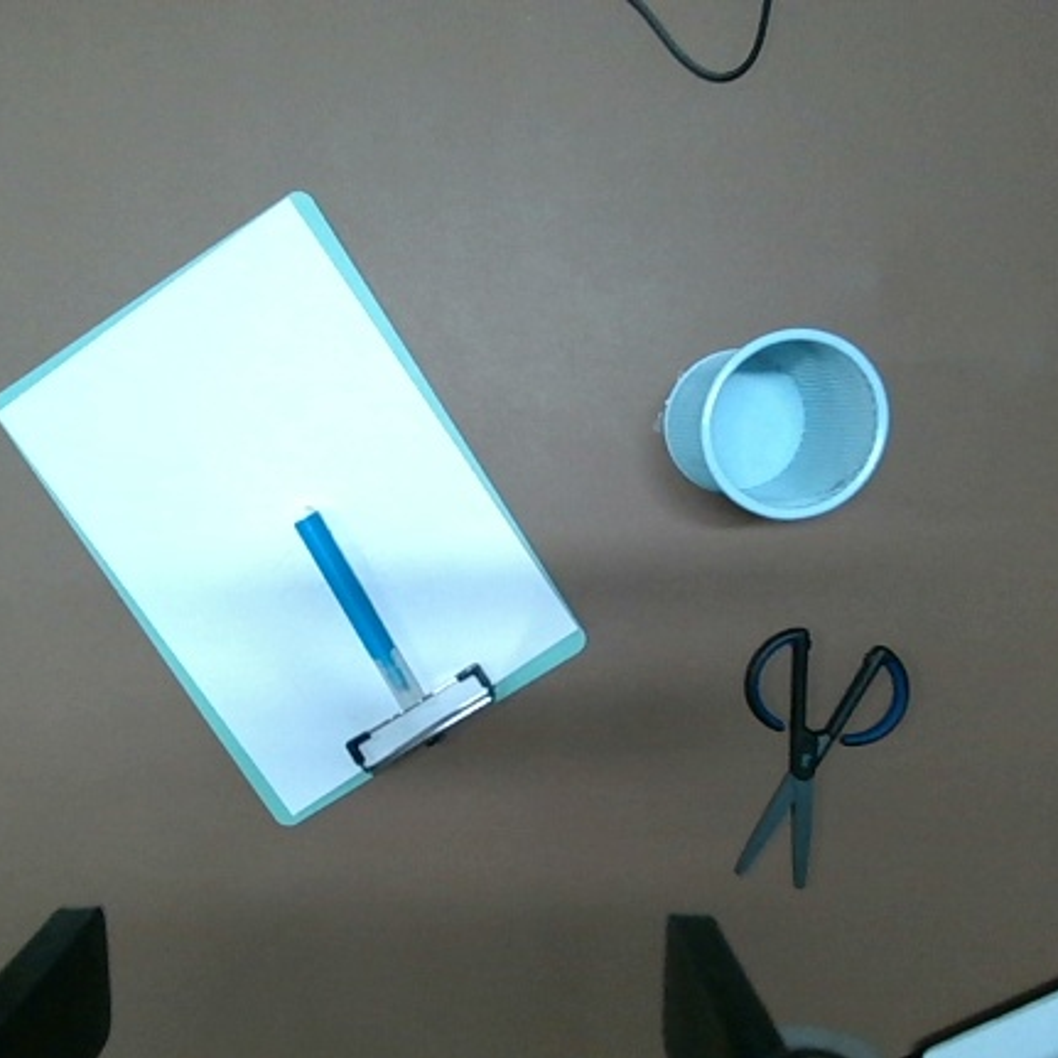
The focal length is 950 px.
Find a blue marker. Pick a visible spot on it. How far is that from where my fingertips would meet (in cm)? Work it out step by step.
Where the fingertips would meet: pixel (395, 939), depth ~ 16.4 cm
Blue marker: pixel (330, 558), depth ~ 54.7 cm
Ahead = object depth - fingertip depth = 54.7 - 16.4 = 38.3 cm
Right of the fingertips ~ -6.2 cm
Down from the fingertips ~ -8.0 cm
Distance = sqrt(ahead**2 + right**2 + down**2) = sqrt(38.3**2 + (-6.2)**2 + (-8.0)**2) = 39.6 cm
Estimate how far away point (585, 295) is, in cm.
53.8
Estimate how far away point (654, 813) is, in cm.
58.6
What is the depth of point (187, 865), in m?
0.59
